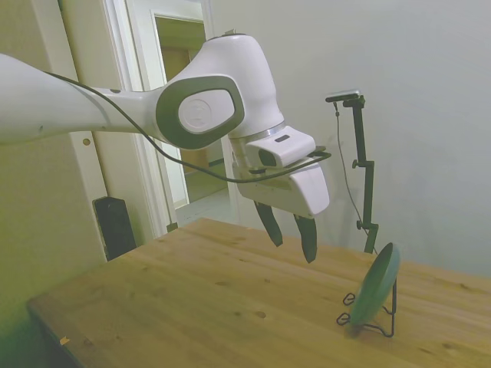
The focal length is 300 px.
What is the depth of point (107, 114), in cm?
43.3
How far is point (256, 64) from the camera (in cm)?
39.4
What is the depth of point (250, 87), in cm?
39.4
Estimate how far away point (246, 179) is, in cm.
51.7
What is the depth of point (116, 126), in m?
0.446
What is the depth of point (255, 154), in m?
0.417
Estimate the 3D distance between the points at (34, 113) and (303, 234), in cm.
37.5
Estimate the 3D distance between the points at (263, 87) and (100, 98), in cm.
23.0
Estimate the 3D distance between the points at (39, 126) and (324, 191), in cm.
35.5
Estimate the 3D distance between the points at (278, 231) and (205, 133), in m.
0.258
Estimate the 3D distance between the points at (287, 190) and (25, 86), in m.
0.330
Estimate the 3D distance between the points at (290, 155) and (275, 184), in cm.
7.4
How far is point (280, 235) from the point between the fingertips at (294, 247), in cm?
4.1
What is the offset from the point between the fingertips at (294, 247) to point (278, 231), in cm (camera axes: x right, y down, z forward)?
-2.5, -2.2, 3.0
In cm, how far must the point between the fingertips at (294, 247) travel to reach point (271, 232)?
4.9
